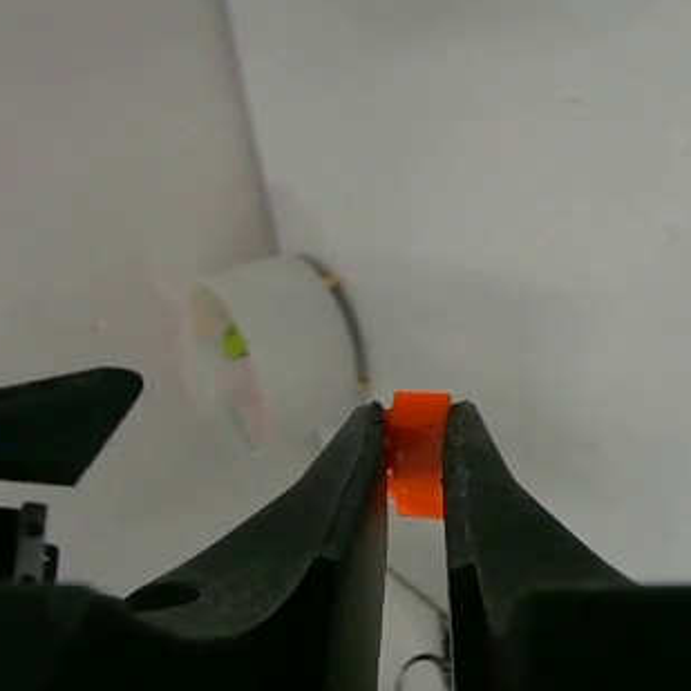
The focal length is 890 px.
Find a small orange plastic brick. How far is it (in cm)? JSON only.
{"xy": [419, 412], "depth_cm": 14.0}
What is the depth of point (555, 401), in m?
0.51
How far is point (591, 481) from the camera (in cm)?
50.5
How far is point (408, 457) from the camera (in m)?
0.14
